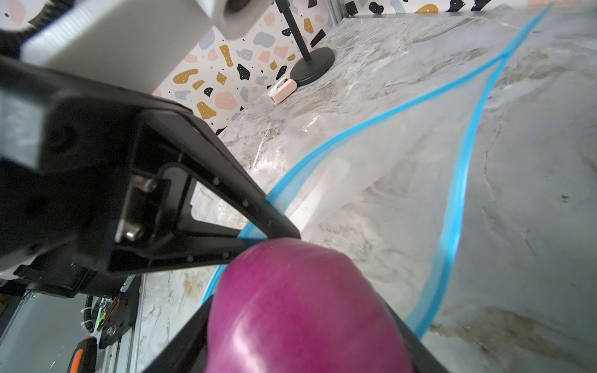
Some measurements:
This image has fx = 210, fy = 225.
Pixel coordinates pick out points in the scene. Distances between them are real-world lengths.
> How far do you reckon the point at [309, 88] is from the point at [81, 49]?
That's roughly 445 mm.
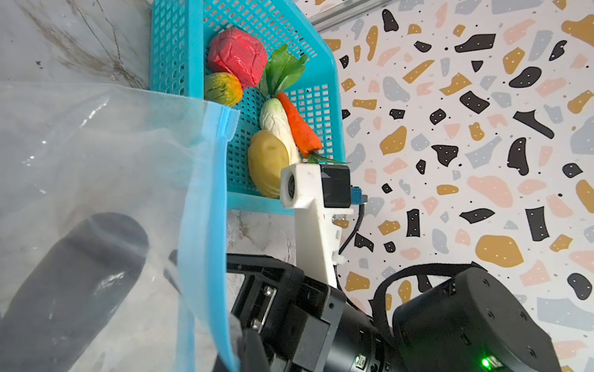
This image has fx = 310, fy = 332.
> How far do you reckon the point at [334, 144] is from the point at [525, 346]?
That's roughly 362 mm.
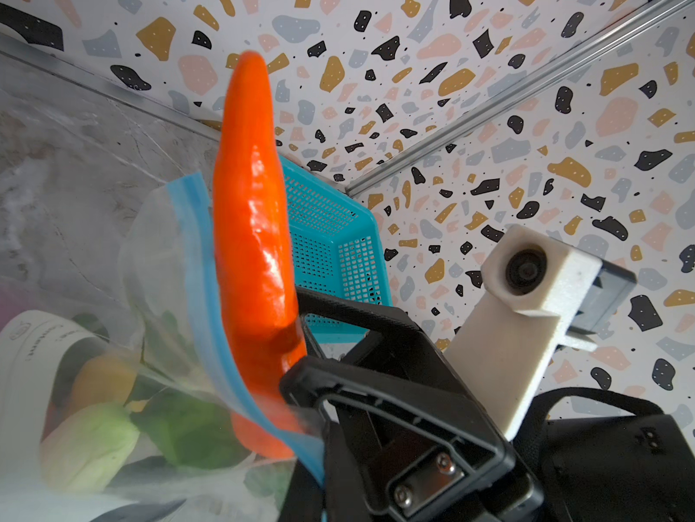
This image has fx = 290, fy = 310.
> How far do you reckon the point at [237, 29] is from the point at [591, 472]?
That's roughly 517 mm.
